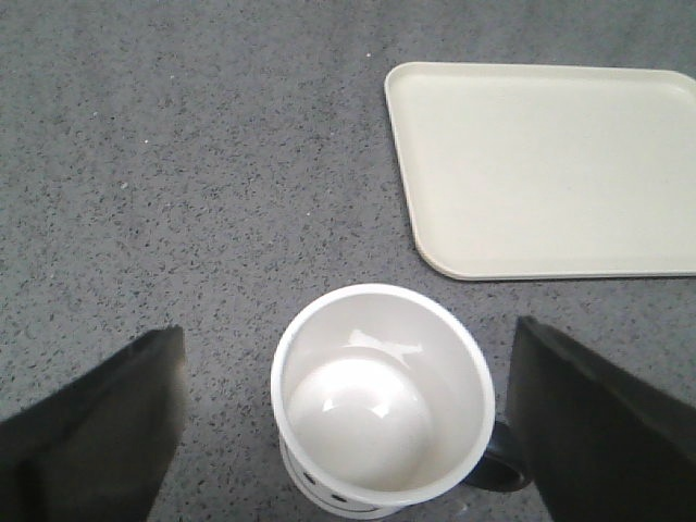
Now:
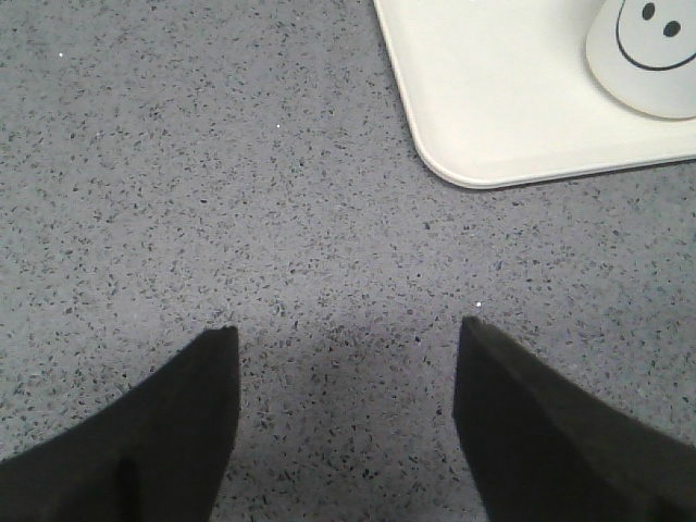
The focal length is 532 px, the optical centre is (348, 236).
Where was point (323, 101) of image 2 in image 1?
[346, 198]
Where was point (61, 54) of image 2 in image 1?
[146, 141]
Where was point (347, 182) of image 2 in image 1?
[358, 263]
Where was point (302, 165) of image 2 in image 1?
[324, 246]
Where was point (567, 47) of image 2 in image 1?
[541, 178]
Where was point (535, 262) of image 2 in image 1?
[502, 343]
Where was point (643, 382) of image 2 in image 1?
hidden
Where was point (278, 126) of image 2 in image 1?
[308, 214]
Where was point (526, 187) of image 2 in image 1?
[500, 283]
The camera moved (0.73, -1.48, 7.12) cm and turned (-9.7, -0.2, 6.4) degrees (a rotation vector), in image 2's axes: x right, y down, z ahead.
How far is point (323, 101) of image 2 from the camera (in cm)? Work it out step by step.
Same point in image 1: (346, 198)
Lens distortion: small
Corrected for the turn = (346, 198) rotated by (9.7, 0.2, -6.4) degrees = (338, 106)
Disparity in x = 338 - 323 = 15 px
Pixels from centre = 338 - 348 = -10 px
Depth = (focal length * move right - pixels from centre * move ahead) / disparity = (532 * 0.73 - (-10) * 7.12) / 15 = (388.36 - (-71.2)) / 15 = 459.56 / 15 = 30.6 cm
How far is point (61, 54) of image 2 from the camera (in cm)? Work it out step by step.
Same point in image 1: (146, 141)
Lens distortion: small
Corrected for the turn = (146, 141) rotated by (9.7, 0.2, -6.4) degrees = (125, 69)
Disparity in x = 125 - 61 = 64 px
Pixels from centre = 125 - 348 = -223 px
Depth = (focal length * move right - pixels from centre * move ahead) / disparity = (532 * 0.73 - (-223) * 7.12) / 64 = (388.36 - (-1587.76)) / 64 = 1976.12 / 64 = 30.9 cm
